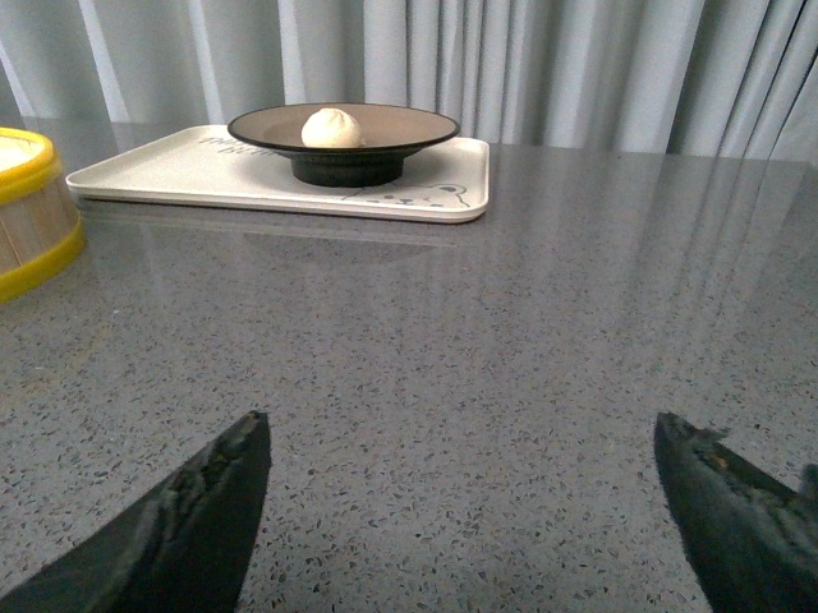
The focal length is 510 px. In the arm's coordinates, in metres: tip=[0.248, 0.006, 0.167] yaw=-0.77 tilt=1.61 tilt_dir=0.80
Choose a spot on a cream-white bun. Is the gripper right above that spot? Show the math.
Cream-white bun: pixel (330, 128)
Spot straight below the gripper: below the picture
Offset right in the picture ≈ -0.085 m
Offset up in the picture ≈ 0.429 m
Picture right, in the arm's axes = (cos(yaw), sin(yaw)) = (cos(-0.77), sin(-0.77)) = (0.718, -0.696)
Picture up, in the arm's axes = (-sin(yaw), cos(yaw)) = (0.696, 0.718)
Move = offset right × picture right + offset up × picture up = -0.085 × (0.718, -0.696) + 0.429 × (0.696, 0.718) = (0.238, 0.367) m
New position = tip + move = (0.248, 0.006) + (0.238, 0.367) = (0.486, 0.373) m
Length of the move = √(0.238² + 0.367²) = 0.437 m
Lined up (within 0.02 m)? 0.437 ≥ 0.02, so no
